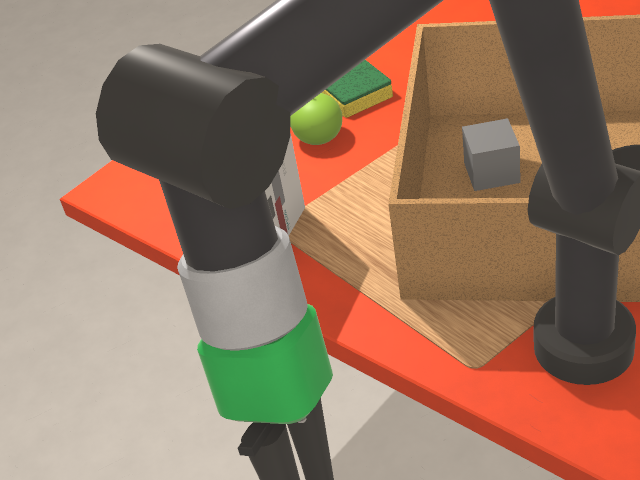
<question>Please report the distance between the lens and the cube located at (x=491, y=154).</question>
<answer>About 1075 millimetres</answer>
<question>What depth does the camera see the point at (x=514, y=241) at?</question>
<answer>About 935 millimetres</answer>
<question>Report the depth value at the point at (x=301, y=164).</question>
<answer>About 1189 millimetres</answer>
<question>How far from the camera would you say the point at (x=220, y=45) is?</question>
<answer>About 516 millimetres</answer>
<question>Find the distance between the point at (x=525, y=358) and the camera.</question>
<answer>About 933 millimetres</answer>
